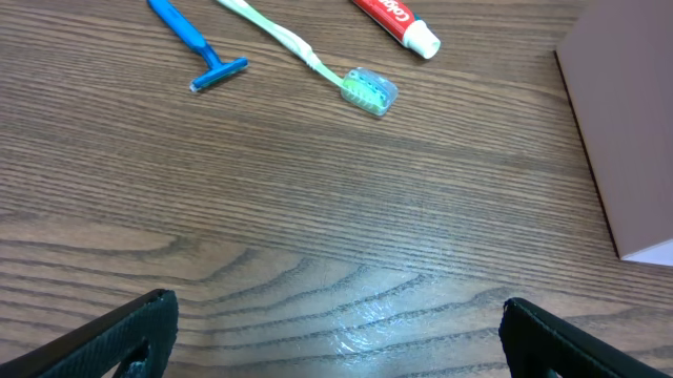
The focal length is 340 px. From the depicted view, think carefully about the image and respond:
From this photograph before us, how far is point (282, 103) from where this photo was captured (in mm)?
235

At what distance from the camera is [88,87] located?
227 mm

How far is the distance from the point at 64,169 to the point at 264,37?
16.3 centimetres

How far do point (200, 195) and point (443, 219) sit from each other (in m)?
0.143

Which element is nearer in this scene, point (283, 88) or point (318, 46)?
point (283, 88)

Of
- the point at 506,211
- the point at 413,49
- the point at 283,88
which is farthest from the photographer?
the point at 413,49

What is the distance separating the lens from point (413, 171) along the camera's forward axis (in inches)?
8.56

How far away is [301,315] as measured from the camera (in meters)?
0.171

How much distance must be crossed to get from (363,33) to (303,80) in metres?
0.074

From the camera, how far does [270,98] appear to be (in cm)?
23.6

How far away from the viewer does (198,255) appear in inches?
7.12

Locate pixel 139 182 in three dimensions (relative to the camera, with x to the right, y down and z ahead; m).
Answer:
(-0.116, -0.005, 0.198)

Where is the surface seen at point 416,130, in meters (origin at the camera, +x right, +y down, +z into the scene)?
(0.054, -0.041, 0.234)

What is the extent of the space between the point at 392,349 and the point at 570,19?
33.6cm

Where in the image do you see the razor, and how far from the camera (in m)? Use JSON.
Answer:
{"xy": [201, 47], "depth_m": 0.229}

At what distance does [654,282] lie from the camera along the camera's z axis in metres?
0.195

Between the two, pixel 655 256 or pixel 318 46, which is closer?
pixel 655 256

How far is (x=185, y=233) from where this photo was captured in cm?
18.6
